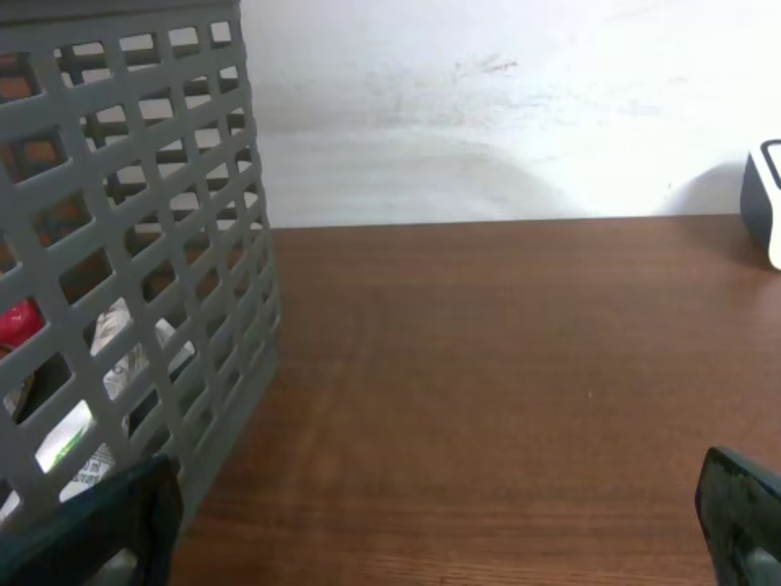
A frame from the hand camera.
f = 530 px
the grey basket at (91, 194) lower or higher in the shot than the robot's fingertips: higher
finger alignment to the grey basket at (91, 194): left by 13 centimetres; up by 2 centimetres
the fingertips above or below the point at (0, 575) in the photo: above
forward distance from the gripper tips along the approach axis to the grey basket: 12 centimetres
